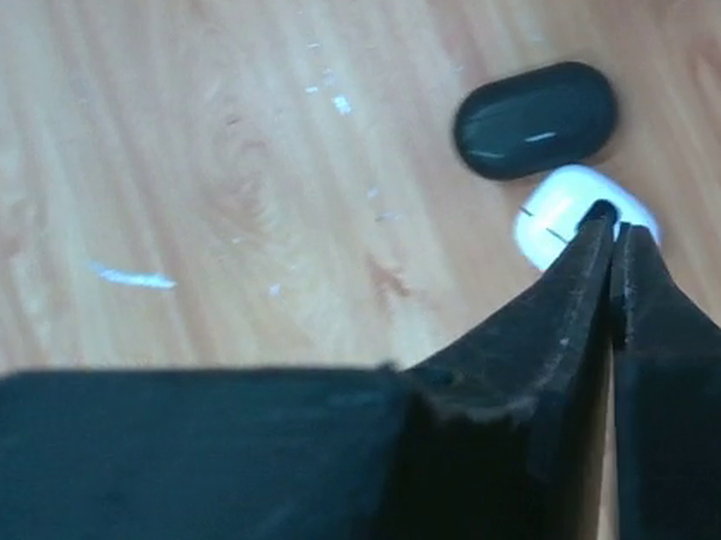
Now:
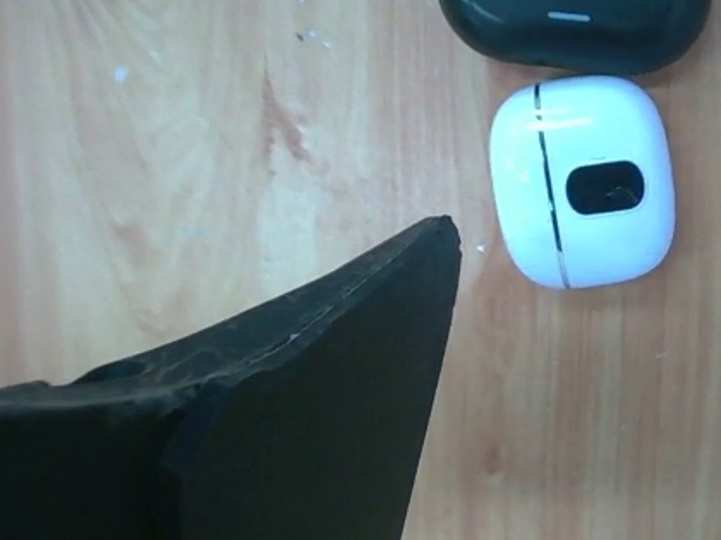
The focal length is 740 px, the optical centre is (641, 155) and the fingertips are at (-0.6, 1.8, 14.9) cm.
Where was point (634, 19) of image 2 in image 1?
[577, 124]
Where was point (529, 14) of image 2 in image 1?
[516, 145]
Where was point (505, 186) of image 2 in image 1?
[540, 252]
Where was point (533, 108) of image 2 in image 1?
[536, 203]
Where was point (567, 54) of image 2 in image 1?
[546, 159]
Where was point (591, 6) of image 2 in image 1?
[550, 125]
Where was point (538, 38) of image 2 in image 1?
[526, 157]
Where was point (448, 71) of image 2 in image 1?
[477, 202]
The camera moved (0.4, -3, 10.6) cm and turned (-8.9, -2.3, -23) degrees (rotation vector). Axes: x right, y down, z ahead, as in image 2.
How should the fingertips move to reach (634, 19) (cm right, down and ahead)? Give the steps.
Same point in image 1: (577, 124)
Lens distortion: small, but there's too little parallax to triangulate reliably
Depth ≈ 17.5 cm
Right of the camera = (x − centre x) × depth / focal length = (634 − 641) × 17.5 / 740 = -0.2 cm
Down from the camera = (y − centre y) × depth / focal length = (19 − 155) × 17.5 / 740 = -3.2 cm
From the fingertips = (right, down, depth) − fingertips = (-0.2, -3.2, 17.5) − (-0.6, 1.8, 14.9) = (0.4, -5.0, 2.6) cm
If I closed now, would that point be between the fingertips? no
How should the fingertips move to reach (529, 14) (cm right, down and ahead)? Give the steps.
Same point in image 1: (516, 145)
Lens distortion: small
Corrected for the turn = (516, 145) rotated by (8.9, 2.3, 23) degrees = (581, -11)
Disparity in x = 581 − 529 = 52 px
Pixels from centre = 581 − 641 = -60 px
Depth = (focal length × move right − pixels from centre × move ahead) / disparity = (740 × 0.4 − (-60) × 10.6) / 52 = (296 − (-636)) / 52 = 932 / 52 = 17.9 cm
Right of the camera = (x − centre x) × depth / focal length = (529 − 641) × 17.9 / 740 = -2.7 cm
Down from the camera = (y − centre y) × depth / focal length = (14 − 155) × 17.9 / 740 = -3.4 cm
From the fingertips = (right, down, depth) − fingertips = (-2.7, -3.4, 17.9) − (-0.6, 1.8, 14.9) = (-2.1, -5.2, 3.0) cm
If I closed now, would that point be between the fingertips? no
